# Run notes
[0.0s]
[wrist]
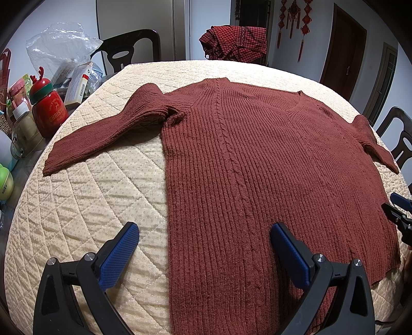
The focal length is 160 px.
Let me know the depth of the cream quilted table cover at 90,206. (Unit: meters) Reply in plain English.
From the viewpoint of this photo, the cream quilted table cover at 90,206 is 0.134 m away.
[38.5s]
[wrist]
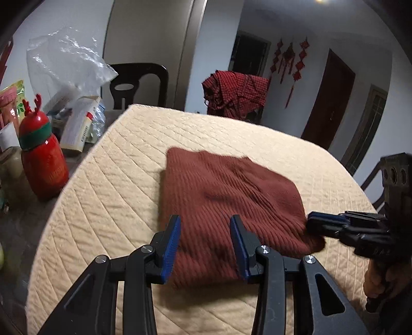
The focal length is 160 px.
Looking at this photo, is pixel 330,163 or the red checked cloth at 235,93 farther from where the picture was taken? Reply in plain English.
Of pixel 330,163 and the red checked cloth at 235,93, the more distant from the viewpoint is the red checked cloth at 235,93.
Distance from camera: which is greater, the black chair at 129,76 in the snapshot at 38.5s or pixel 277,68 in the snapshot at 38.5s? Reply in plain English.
Comparing pixel 277,68 in the snapshot at 38.5s and the black chair at 129,76 in the snapshot at 38.5s, the more distant object is pixel 277,68 in the snapshot at 38.5s.
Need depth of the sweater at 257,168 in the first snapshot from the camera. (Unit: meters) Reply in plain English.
The sweater at 257,168 in the first snapshot is at a depth of 0.160 m.
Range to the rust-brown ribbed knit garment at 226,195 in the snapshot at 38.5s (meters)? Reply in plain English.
Seen from the camera, the rust-brown ribbed knit garment at 226,195 in the snapshot at 38.5s lies at a depth of 0.183 m.
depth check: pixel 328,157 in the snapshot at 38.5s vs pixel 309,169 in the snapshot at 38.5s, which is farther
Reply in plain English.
Of pixel 328,157 in the snapshot at 38.5s and pixel 309,169 in the snapshot at 38.5s, the one sitting further away is pixel 328,157 in the snapshot at 38.5s.
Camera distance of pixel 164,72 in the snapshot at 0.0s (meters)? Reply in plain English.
The picture puts pixel 164,72 in the snapshot at 0.0s at a depth of 0.406 m.
